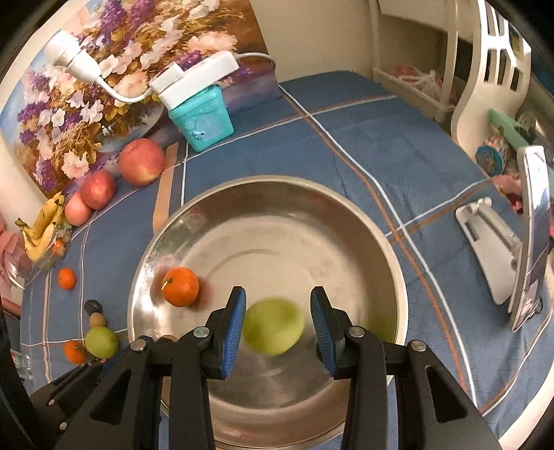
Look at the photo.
The distance from the camera to the surface at (309, 397) is 12 cm.
Judging by eye, the surface at (218, 271) is 19 cm from the camera.
The camera's distance to the surface at (368, 349) comes out to 6 cm.
The nearer to the camera, of the surface at (355, 315) and the surface at (141, 78), is the surface at (355, 315).
From the viewpoint of this photo, the surface at (196, 64) is 20 cm away.
The estimated depth of the surface at (371, 198) from the camera is 18 cm.
